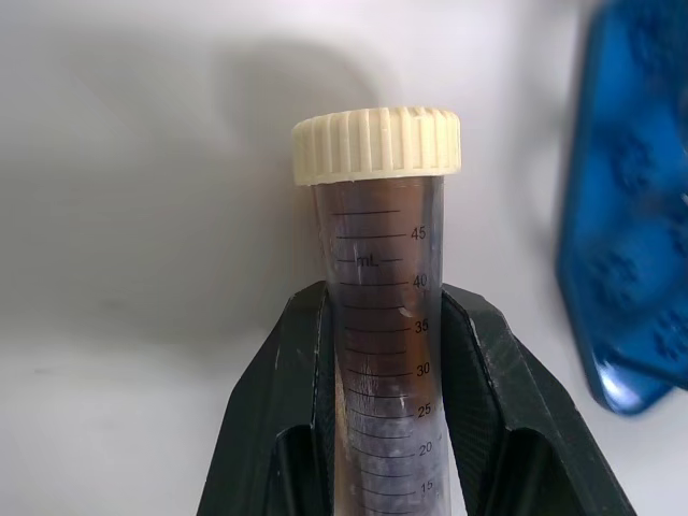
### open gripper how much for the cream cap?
1.2cm.

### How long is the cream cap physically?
3.1cm.

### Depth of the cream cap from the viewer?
7.3cm.

